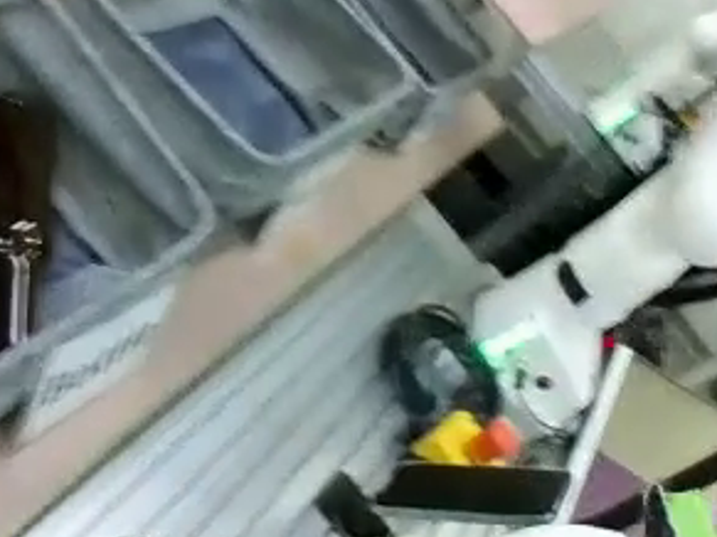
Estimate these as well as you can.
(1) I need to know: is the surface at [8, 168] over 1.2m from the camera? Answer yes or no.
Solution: no
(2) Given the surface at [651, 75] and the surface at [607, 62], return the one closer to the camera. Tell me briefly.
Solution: The surface at [651, 75] sits closer.
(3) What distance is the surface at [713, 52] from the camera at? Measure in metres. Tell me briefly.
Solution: It's about 1.88m away.
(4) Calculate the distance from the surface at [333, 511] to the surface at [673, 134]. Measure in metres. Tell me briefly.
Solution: That's roughly 1.65m.
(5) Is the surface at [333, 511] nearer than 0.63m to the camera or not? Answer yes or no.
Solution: no
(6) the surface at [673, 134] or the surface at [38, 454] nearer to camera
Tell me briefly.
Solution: The surface at [38, 454], by the look of it.
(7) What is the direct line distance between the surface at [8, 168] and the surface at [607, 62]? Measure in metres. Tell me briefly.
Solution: The distance is about 2.36m.
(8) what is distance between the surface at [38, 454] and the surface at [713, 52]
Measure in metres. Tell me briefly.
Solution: Around 1.82m.
